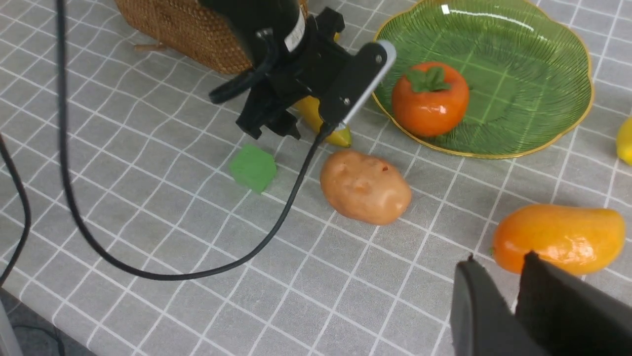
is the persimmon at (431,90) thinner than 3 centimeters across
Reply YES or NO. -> NO.
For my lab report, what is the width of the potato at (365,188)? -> The potato at (365,188): about 6.4 centimeters.
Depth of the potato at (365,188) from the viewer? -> Close to 42.6 centimeters.
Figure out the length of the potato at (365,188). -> Maybe 9.2 centimeters.
